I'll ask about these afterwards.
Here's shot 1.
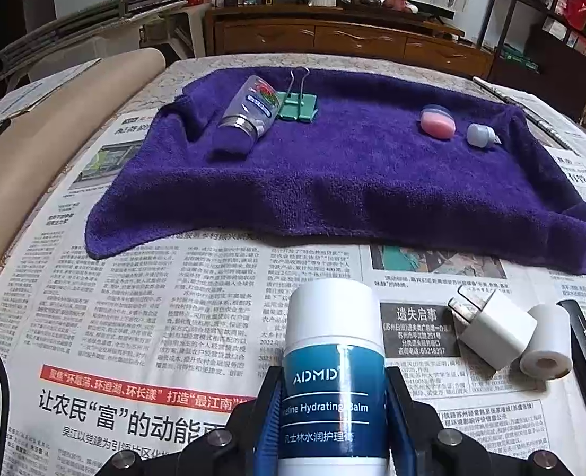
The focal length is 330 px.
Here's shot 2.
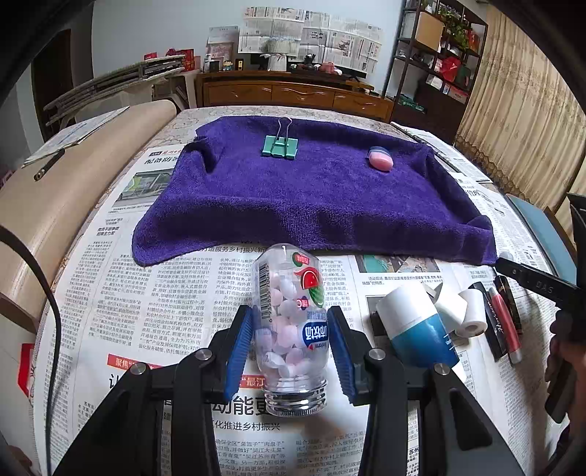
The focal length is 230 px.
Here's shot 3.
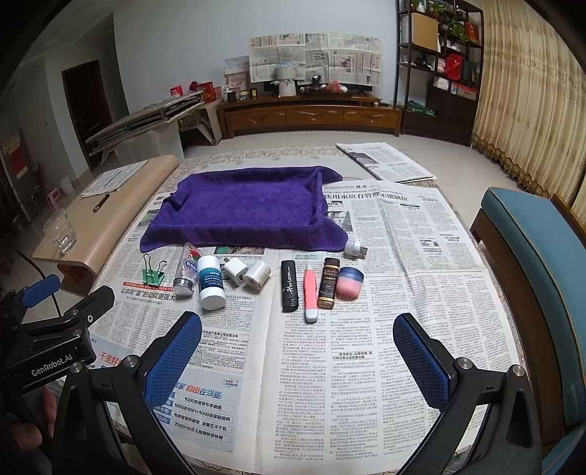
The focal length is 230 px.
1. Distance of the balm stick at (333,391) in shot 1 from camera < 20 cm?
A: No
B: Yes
B
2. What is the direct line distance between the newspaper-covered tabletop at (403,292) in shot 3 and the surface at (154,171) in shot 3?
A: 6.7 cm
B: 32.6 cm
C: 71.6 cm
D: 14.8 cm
C
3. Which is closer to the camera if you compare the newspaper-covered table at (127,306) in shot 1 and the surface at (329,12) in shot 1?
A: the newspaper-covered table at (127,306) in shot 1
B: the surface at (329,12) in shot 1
A
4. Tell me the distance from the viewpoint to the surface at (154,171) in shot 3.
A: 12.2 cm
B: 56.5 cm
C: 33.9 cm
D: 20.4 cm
B
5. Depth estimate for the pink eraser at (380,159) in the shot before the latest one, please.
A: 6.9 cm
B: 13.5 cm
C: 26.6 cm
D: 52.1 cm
C
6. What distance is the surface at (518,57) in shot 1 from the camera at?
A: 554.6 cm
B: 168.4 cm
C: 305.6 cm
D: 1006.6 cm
B
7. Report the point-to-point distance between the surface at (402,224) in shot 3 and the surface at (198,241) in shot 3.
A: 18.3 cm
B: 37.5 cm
B
